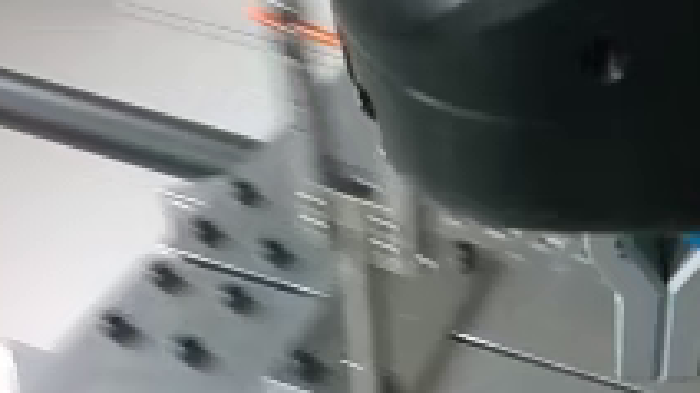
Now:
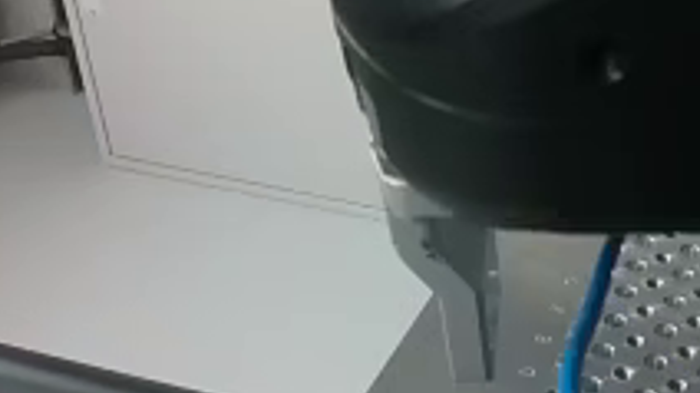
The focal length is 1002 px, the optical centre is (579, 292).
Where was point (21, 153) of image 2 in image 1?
out of view
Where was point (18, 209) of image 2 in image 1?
[36, 48]
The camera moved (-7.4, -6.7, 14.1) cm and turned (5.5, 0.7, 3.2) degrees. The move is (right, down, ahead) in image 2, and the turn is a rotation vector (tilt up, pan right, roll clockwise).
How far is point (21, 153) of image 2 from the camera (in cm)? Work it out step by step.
Match in image 1: out of view, so can't triangulate
Depth ≈ 174.0 cm
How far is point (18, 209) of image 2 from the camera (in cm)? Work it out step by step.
Match in image 1: (36, 48)
Lens distortion: small
Corrected for the turn = (36, 48) rotated by (-5.5, -0.7, -3.2) degrees = (19, 177)
Shift in y = 177 - 209 = -32 px
Pixels from centre = 177 - 292 = -115 px
Depth = (focal length * move down - pixels from centre * move ahead) / shift = (1002 * (-6.7) - (-115) * 14.1) / (-32) = (-6713.4 - (-1621.5)) / (-32) = -5091.9 / (-32) = 159.1 cm
